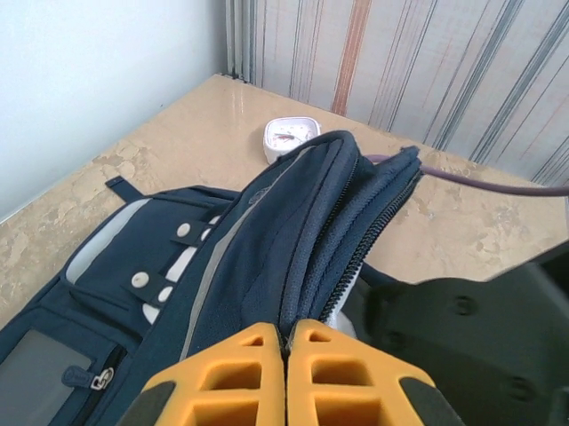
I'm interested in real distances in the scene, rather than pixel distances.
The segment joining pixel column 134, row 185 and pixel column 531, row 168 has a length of 27.5 in.
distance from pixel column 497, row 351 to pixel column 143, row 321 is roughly 11.8 in
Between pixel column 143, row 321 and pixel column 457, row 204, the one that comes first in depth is pixel column 143, row 321.
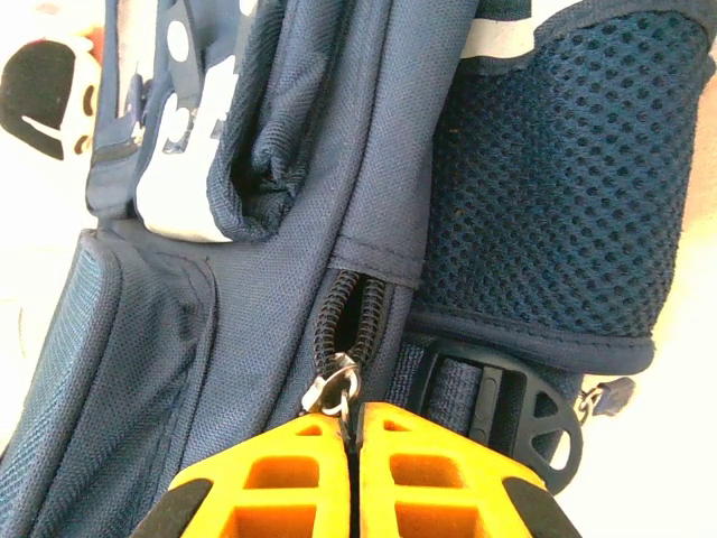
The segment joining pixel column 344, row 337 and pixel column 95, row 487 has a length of 3.3 in.
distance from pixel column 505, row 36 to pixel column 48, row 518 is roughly 6.6 in
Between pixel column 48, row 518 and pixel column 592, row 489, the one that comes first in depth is pixel column 48, row 518.
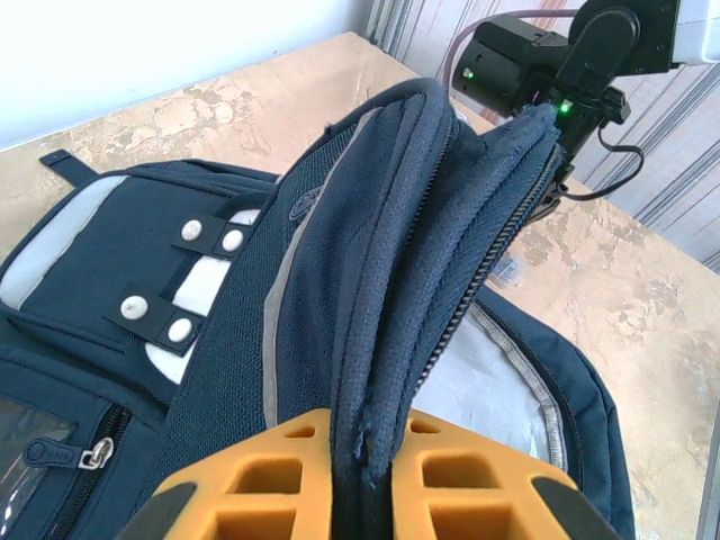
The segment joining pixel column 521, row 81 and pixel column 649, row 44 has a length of 3.6 in.
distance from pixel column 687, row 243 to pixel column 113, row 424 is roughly 30.5 in
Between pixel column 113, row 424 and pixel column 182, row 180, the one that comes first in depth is pixel column 113, row 424.
